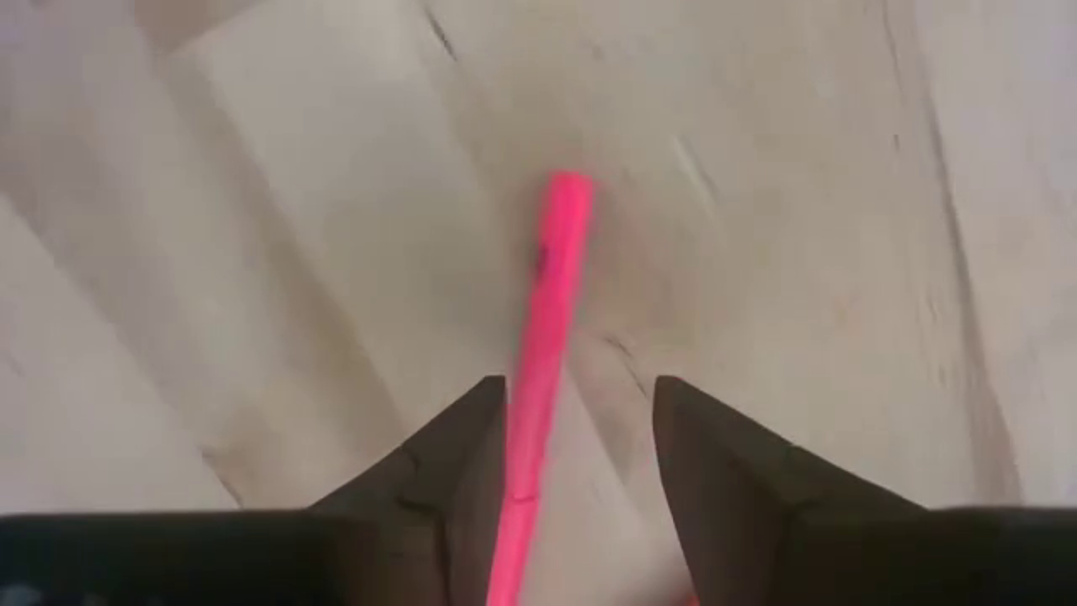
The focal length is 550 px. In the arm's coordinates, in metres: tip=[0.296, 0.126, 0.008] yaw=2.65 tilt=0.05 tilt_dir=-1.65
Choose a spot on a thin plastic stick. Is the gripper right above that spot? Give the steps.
Thin plastic stick: pixel (542, 364)
Spot straight below the gripper: (580, 357)
Error right in the image ≈ -0.009 m
Error up in the image ≈ 0.000 m
Image right, in the arm's axes = (cos(yaw), sin(yaw)) = (cos(2.65), sin(2.65)) = (-0.882, 0.472)
Image up, in the arm's axes = (-sin(yaw), cos(yaw)) = (-0.472, -0.882)
Move = error right × image right + error up × image up = -0.009 × (-0.882, 0.472) + 0.000 × (-0.472, -0.882) = (0.008, -0.004) m
New position = tip + move = (0.296, 0.126) + (0.008, -0.004) = (0.304, 0.122) m
Distance to move = √(0.008² + (-0.004)²) = 0.009 m
Lined up (within 0.02 m)? 0.009 < 0.02, so yes
